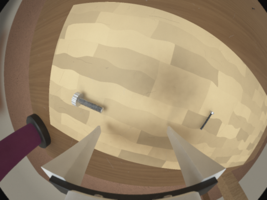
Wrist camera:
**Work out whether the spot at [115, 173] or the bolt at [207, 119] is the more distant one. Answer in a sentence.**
Of the two, the spot at [115, 173] and the bolt at [207, 119], the farther is the spot at [115, 173].

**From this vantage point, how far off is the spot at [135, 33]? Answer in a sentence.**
The range from the camera to the spot at [135, 33] is 3.9 in.

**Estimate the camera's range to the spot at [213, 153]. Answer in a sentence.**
Seen from the camera, the spot at [213, 153] lies at a depth of 5.1 in.

